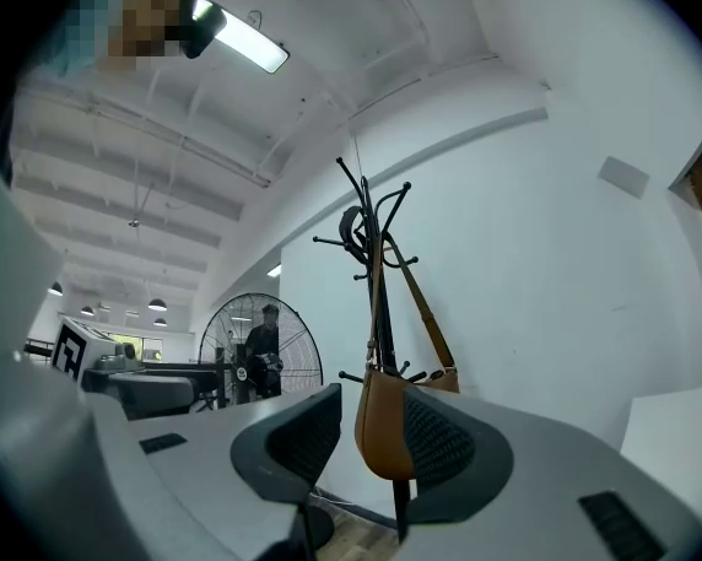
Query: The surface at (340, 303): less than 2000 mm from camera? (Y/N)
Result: Y
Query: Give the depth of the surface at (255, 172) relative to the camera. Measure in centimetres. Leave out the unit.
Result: 210.7
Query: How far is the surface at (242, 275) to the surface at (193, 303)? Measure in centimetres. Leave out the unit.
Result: 409.8
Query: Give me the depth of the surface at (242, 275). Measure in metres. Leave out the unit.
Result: 2.233
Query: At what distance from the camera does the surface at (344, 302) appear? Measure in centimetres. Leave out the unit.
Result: 108.6
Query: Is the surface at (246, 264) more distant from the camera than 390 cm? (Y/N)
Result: N
